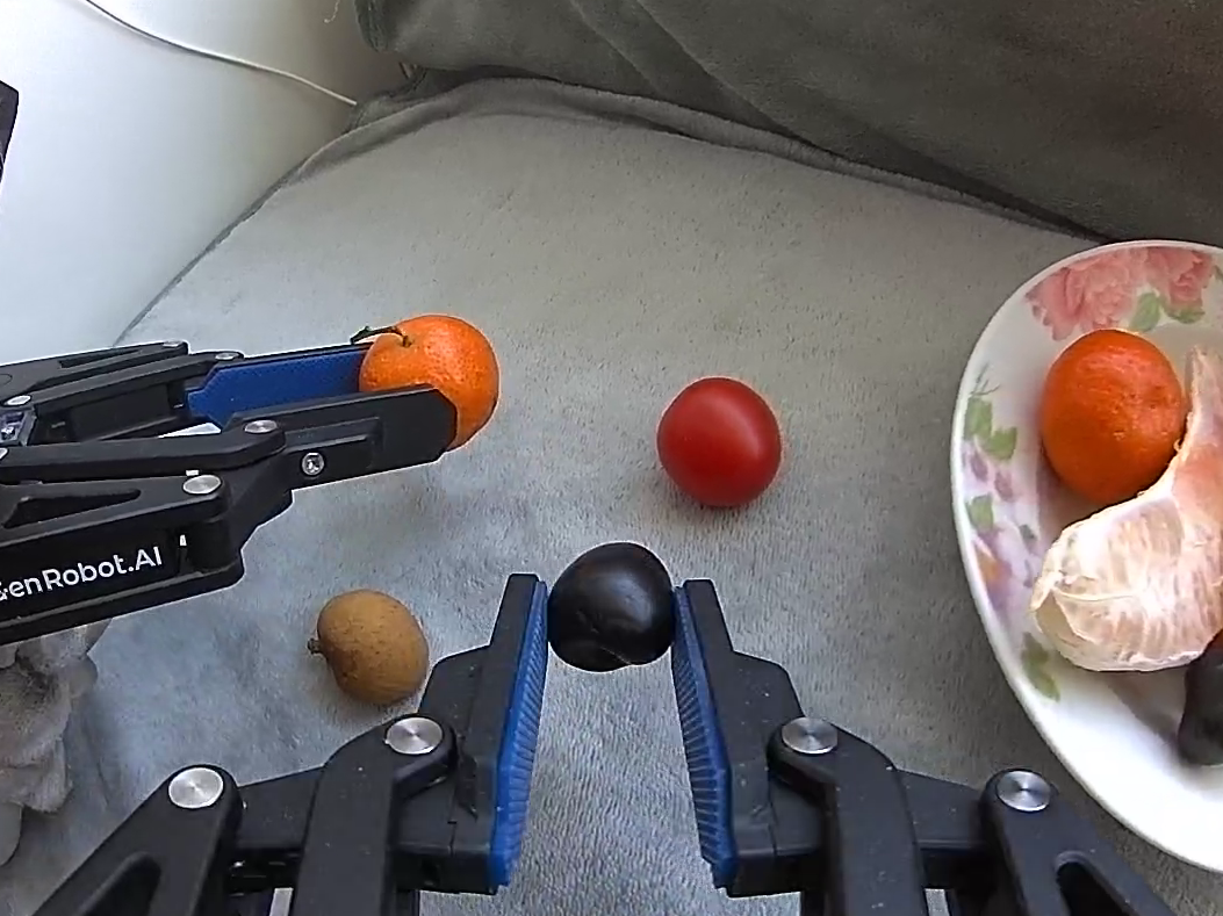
### With the gripper camera view in mind, would the red tomato located at 721,447 be wider than 1.5 cm? Return JSON.
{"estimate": true}

### Would the orange located at 1115,411 have to shift to the right or to the left to be centred horizontally in the shot? Return JSON.
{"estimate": "left"}

### The orange located at 1115,411: which way does the red tomato located at 721,447 have to move to get there, right or left? Return JSON.
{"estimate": "right"}

